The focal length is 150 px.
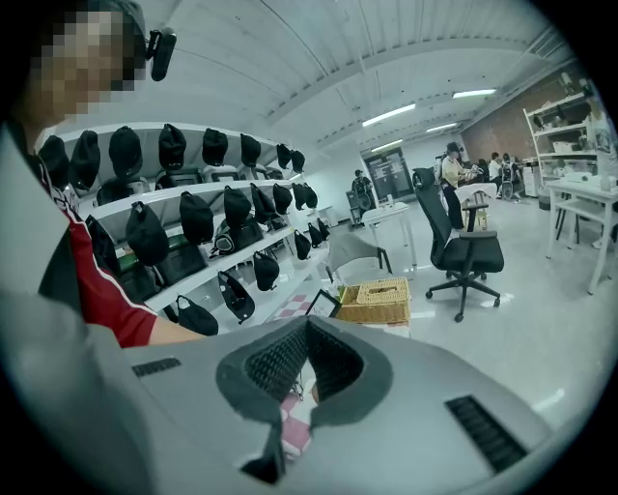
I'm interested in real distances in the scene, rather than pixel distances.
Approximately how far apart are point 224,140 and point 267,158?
864mm

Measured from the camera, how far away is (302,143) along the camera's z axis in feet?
10.336

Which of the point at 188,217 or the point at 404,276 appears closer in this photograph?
the point at 188,217

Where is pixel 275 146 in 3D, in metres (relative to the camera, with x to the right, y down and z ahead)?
(-0.318, -0.942, 1.222)

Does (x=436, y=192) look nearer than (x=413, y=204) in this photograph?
Yes

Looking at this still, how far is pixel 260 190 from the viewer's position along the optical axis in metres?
0.895

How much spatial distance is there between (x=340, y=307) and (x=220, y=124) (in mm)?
2569

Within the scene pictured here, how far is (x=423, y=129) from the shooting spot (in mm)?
3145

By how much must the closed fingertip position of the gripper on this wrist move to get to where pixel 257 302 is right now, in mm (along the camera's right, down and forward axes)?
(-342, 334, 810)

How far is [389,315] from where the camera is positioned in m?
0.423

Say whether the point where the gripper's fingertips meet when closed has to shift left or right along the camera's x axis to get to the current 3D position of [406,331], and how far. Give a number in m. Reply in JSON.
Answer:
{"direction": "right", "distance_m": 0.314}

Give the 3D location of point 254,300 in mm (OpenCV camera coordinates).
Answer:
(-385, 391, 957)

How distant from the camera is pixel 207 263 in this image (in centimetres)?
76.2

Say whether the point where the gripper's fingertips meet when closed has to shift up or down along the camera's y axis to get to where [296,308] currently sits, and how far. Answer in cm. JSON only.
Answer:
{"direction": "down", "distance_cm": 28.1}

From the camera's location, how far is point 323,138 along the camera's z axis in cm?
338.5

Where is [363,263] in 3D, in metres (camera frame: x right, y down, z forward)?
(0.883, 0.301, 2.257)

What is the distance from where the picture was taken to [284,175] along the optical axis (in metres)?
1.532

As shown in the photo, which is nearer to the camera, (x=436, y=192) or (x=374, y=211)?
(x=436, y=192)

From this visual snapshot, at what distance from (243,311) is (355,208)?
4.584m

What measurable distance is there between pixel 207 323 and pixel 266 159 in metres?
1.608

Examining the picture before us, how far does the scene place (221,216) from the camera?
1.336 m

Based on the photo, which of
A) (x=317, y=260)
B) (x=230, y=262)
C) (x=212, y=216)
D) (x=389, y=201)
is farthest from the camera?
(x=389, y=201)

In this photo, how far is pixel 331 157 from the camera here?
4290 millimetres

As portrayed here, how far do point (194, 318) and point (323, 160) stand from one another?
5109 mm

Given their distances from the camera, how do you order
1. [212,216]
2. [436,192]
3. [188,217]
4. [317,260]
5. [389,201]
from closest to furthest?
[188,217], [212,216], [436,192], [317,260], [389,201]

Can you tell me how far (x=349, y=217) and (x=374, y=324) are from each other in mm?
4623

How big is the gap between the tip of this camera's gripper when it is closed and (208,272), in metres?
0.672
